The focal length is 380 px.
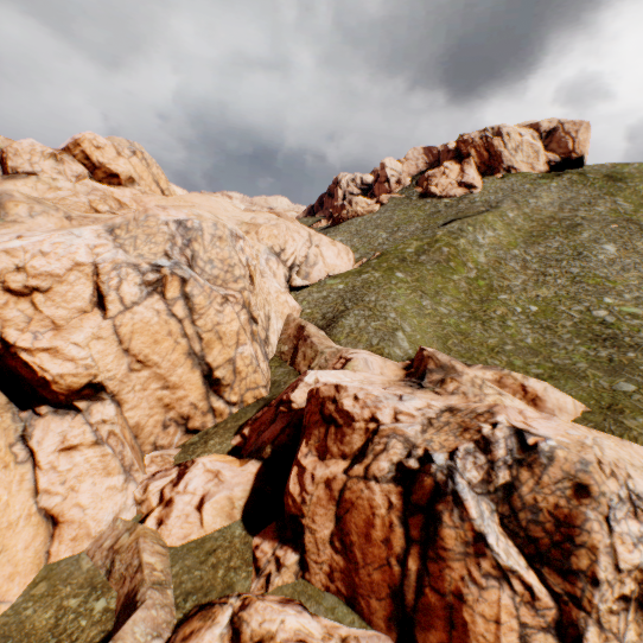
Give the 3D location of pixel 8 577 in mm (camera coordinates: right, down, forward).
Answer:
(-13630, 11132, 16136)

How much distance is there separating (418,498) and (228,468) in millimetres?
11543

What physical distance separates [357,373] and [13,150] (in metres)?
40.9

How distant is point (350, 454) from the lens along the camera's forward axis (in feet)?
57.7

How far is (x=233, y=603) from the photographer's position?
14383mm

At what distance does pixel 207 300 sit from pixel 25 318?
10007mm

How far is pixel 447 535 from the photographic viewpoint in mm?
13441

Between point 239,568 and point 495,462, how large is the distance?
11863 mm

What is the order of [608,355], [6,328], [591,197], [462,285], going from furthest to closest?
1. [591,197]
2. [462,285]
3. [608,355]
4. [6,328]

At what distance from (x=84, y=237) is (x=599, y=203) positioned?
7494cm

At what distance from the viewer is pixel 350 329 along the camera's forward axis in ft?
119

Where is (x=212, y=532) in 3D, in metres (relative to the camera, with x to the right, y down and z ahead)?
(-5.44, 10.50, 18.79)

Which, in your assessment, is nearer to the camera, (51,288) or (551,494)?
(551,494)

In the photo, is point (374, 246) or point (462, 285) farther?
point (374, 246)

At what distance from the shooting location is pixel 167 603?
15.1m

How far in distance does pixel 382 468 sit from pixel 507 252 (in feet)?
147

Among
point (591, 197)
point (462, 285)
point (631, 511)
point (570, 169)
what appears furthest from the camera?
point (570, 169)

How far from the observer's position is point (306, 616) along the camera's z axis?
559 inches

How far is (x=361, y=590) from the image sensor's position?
14684 mm

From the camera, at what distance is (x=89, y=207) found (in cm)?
3275

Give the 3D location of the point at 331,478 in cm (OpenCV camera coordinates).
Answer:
(42, 699, 1691)

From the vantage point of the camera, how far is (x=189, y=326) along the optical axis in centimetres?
2502

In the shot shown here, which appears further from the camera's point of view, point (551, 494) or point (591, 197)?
point (591, 197)
